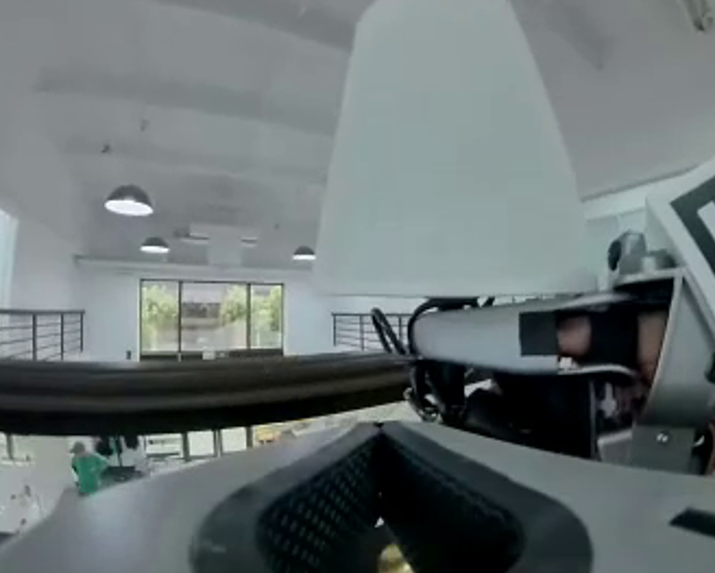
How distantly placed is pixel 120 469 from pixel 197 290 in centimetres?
444.6

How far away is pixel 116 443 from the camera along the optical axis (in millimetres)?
5751

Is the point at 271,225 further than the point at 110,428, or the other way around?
the point at 271,225

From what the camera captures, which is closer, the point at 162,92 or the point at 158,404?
the point at 158,404

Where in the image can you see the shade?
(445, 144)

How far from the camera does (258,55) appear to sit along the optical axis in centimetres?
317.3

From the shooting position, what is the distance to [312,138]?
15.878ft

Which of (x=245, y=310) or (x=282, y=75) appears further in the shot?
(x=245, y=310)

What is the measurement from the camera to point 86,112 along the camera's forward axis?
3.387 m

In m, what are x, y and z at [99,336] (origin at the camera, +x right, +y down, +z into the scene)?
(-6.191, 1.279, 6.793)

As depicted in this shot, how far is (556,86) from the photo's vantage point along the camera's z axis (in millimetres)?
3253

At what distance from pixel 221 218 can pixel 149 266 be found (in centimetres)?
232.8

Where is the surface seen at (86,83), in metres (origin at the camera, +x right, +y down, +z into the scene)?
(-3.368, -2.421, 2.960)

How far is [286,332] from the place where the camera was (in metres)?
8.200

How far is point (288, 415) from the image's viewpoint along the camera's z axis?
16.62 inches

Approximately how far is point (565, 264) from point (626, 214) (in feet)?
20.005

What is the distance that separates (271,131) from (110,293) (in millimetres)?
5910

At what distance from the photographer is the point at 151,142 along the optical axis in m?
4.351
